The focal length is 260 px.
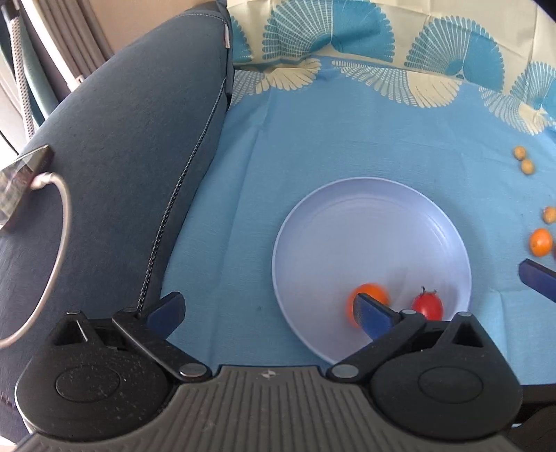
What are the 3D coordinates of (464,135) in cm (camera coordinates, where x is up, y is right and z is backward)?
(15.9, 31.6, -31.2)

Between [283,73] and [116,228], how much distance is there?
40.1cm

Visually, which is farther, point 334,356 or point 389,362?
point 334,356

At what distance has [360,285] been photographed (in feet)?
0.73

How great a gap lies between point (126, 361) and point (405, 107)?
1.528 feet

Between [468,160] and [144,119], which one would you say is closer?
[144,119]

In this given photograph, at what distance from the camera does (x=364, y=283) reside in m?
0.22

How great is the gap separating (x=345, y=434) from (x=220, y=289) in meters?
0.21

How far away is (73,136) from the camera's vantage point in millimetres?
167

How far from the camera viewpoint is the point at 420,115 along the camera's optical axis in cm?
34.0

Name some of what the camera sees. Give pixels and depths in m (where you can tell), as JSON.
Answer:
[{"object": "dark blue-grey sofa armrest", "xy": [132, 146], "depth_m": 0.205}, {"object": "white cable", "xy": [62, 244]}, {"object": "phone", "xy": [21, 184]}]

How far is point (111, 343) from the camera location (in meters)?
0.08

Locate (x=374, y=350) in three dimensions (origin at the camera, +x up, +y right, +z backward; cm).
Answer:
(-3.6, 3.1, -6.8)

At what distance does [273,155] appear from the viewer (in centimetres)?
31.7

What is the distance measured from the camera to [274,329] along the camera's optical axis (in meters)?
0.22

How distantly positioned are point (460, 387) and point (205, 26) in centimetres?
52.6

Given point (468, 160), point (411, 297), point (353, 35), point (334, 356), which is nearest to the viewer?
point (334, 356)

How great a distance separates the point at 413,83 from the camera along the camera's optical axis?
0.37 m
